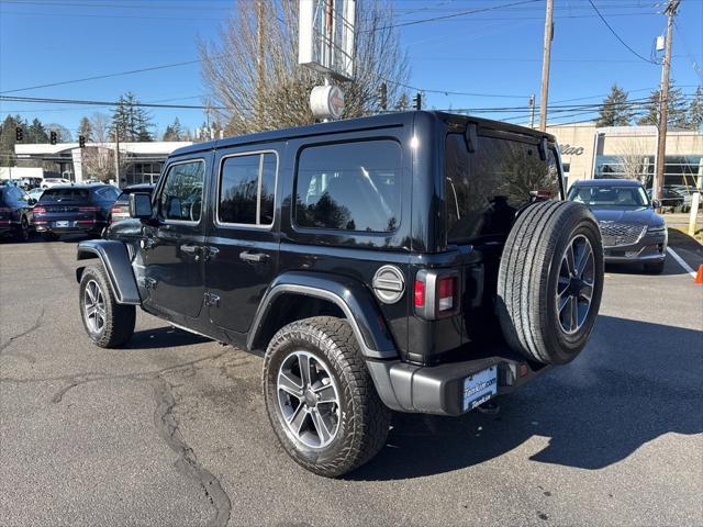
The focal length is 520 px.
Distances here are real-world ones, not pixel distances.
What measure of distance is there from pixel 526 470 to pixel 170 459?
213cm

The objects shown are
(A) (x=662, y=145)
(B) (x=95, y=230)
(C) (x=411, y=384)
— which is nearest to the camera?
(C) (x=411, y=384)

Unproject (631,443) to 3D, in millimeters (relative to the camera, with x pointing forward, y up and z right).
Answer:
(3393, -1166, 1814)

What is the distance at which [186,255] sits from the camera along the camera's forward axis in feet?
13.6

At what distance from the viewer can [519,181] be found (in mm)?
3391

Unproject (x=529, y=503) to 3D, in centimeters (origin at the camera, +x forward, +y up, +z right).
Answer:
(274, -126, 94)

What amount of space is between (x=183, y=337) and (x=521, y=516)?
4071mm

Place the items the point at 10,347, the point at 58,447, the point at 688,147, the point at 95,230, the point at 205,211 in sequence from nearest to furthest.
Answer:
the point at 58,447 → the point at 205,211 → the point at 10,347 → the point at 95,230 → the point at 688,147

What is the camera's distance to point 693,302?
746 cm

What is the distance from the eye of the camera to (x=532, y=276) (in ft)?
8.89

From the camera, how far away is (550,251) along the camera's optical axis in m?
2.71

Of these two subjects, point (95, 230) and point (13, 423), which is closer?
point (13, 423)

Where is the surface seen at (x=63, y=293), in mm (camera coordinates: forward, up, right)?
(8000, -462, -4413)

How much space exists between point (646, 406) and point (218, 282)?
332 centimetres

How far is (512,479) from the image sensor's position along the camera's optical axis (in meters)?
2.98

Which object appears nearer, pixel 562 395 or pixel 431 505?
pixel 431 505

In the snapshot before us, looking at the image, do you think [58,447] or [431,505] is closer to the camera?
[431,505]

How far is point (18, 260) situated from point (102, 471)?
408 inches

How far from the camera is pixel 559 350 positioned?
2.86 metres

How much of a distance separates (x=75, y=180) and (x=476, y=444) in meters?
74.9

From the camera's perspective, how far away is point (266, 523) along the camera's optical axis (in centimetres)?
258

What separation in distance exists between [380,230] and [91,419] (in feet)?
8.30

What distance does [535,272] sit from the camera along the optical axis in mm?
2703
